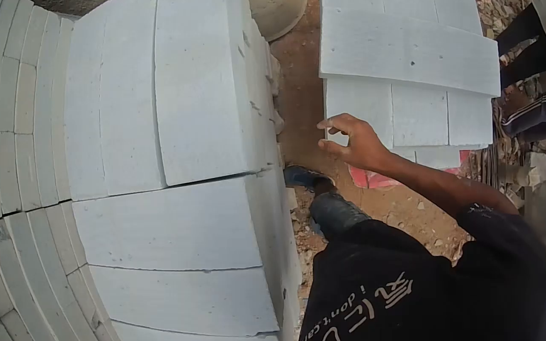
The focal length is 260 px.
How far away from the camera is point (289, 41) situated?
1310mm

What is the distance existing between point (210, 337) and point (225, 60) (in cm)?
69.4

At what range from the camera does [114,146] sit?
0.578 m

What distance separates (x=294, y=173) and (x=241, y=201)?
81.0 centimetres

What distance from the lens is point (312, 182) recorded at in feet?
4.261

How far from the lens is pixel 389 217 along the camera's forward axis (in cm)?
136.3

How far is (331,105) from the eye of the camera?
704 millimetres

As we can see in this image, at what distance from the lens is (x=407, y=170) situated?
1.267ft

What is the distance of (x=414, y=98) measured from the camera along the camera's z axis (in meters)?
0.676

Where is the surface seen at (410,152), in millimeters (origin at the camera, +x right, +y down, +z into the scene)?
(502, -64, 863)

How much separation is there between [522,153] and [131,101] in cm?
214.5

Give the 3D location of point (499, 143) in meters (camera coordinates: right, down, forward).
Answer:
(1.404, -0.150, 1.174)

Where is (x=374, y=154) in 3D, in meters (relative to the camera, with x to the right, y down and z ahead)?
(0.165, -0.026, 0.406)

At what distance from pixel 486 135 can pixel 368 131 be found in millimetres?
601

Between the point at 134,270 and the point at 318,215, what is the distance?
1.923 feet

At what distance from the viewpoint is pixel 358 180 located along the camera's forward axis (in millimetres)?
900

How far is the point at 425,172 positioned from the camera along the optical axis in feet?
1.210
